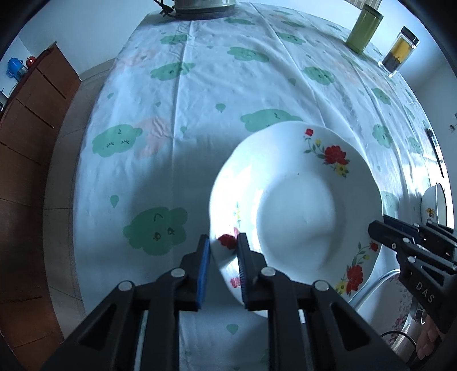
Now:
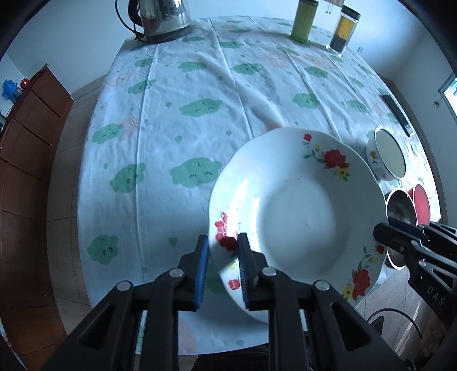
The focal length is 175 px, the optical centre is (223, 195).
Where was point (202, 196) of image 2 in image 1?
hidden
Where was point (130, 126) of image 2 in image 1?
[156, 135]
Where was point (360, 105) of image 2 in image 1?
[416, 144]
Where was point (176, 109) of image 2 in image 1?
[234, 117]
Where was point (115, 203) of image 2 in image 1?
[135, 268]
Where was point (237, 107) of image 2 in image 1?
hidden
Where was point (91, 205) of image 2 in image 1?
[95, 259]
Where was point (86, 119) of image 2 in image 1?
[93, 102]
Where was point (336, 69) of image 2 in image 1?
[394, 94]
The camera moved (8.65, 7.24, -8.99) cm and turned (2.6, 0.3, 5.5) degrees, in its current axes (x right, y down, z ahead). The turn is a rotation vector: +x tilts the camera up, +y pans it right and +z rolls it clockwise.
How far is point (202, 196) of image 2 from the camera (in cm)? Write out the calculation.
Match in image 1: hidden, so can't triangulate
Depth by eye ≈ 23.3 cm
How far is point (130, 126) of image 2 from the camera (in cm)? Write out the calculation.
Match in image 1: (156, 135)
Lens distortion: too large to triangulate
Depth by eye ≈ 26.6 cm
